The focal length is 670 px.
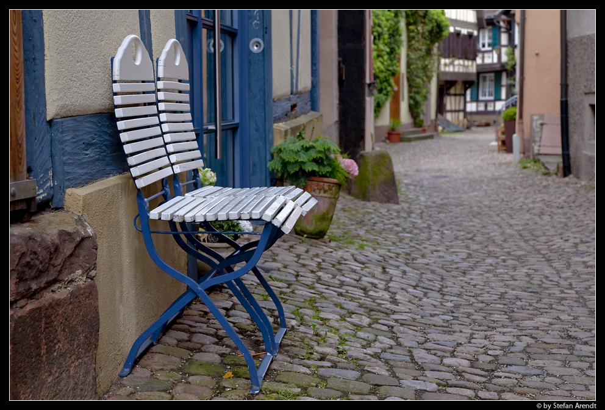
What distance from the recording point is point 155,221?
10.2 feet

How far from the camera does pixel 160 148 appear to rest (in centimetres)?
295

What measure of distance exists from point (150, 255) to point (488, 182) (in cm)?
987

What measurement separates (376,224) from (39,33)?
5.57m

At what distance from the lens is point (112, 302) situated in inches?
105

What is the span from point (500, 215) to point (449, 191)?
2.32 meters

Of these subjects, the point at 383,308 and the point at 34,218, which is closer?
the point at 34,218

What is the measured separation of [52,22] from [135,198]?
35.4 inches

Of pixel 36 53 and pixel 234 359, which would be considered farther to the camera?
pixel 234 359

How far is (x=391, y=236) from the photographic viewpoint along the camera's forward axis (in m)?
6.89

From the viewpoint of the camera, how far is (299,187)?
5.98 meters

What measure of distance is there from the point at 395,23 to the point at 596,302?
18.9 meters

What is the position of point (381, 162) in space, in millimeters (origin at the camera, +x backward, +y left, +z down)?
(-8773, -1038, -557)

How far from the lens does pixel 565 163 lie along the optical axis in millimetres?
11852

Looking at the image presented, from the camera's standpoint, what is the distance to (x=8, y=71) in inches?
80.5

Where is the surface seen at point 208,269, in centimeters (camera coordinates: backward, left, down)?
(-420, 59, 40)

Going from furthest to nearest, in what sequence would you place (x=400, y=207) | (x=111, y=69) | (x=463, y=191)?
(x=463, y=191), (x=400, y=207), (x=111, y=69)

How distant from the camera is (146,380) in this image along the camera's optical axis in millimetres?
2717

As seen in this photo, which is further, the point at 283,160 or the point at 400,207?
the point at 400,207

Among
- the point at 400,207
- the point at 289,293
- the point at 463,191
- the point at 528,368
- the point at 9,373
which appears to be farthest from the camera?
the point at 463,191

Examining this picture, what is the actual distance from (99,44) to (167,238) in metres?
1.09

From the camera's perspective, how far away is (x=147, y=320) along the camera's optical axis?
3.07 m

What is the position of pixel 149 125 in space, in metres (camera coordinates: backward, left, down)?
(-2.89, 0.67, -0.34)
